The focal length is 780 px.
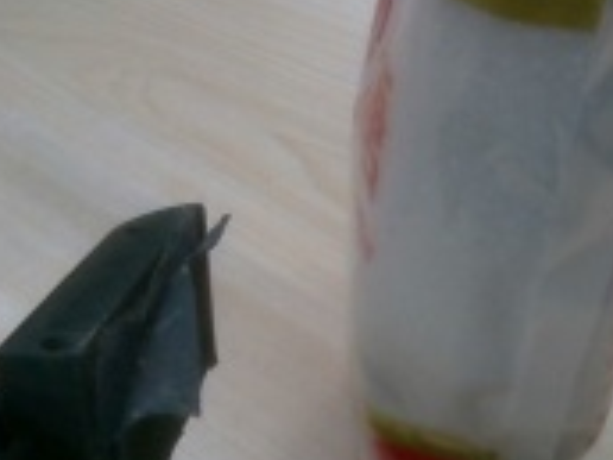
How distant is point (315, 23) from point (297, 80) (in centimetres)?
5.2

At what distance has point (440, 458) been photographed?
0.115 meters

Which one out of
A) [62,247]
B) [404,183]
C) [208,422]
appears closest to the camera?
[404,183]

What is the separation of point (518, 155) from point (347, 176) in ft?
0.616

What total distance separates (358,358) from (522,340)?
3.6cm

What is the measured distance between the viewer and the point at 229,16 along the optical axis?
367mm

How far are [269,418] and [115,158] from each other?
4.95 inches

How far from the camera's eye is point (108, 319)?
0.242ft

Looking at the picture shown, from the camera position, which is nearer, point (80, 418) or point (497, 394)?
point (80, 418)

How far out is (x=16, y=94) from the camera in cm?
31.6

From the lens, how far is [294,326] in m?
0.219

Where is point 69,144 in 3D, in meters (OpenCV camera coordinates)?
(-0.084, -0.031, 0.290)

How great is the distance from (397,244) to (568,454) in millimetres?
41

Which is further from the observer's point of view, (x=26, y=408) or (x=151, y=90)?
(x=151, y=90)

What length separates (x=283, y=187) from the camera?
0.267m

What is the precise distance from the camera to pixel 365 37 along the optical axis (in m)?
0.348

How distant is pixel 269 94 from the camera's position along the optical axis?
1.025 feet

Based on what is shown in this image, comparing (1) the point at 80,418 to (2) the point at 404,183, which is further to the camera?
(2) the point at 404,183

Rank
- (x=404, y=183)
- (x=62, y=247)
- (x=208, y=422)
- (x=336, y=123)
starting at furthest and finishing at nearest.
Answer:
(x=336, y=123) → (x=62, y=247) → (x=208, y=422) → (x=404, y=183)

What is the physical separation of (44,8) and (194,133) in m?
0.134

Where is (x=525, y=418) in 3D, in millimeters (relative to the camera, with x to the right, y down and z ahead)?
(30, 25, 102)

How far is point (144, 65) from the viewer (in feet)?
1.091

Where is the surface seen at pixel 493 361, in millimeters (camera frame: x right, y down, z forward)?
(24, 17, 99)
